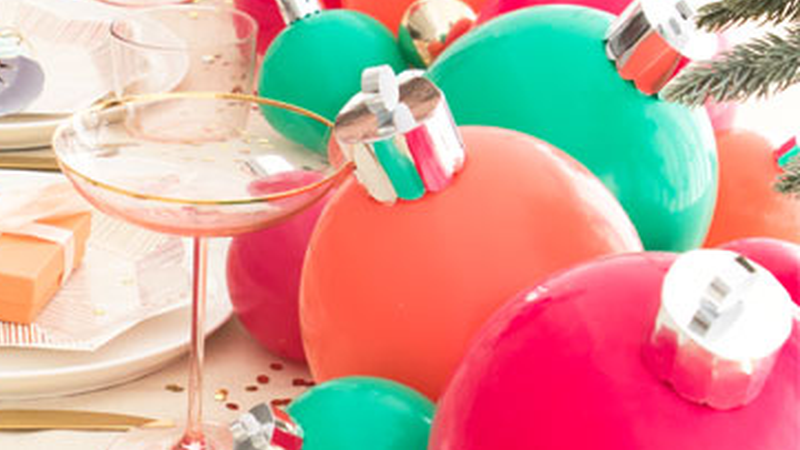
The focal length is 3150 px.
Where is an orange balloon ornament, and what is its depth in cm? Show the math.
Location: (435, 236)
Edge pixels: (302, 338), (550, 147)
Size in the image = sqrt((550 - 302)^2 + (338 - 147)^2) = 313 px
Actual size: about 13.7 cm
Depth = focal length * actual size / size in the image = 3150 * 13.7 / 313 = 137.9 cm
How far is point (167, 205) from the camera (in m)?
1.412
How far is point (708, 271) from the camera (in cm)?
121.7
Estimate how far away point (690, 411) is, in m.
1.227
